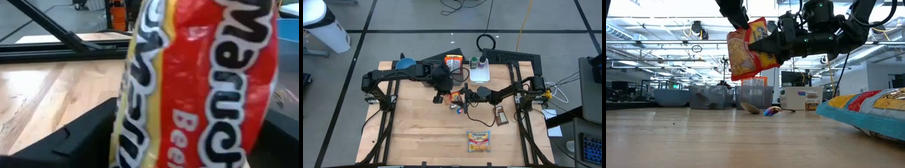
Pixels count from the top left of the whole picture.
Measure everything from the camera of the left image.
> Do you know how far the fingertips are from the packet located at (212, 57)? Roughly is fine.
0.05 m
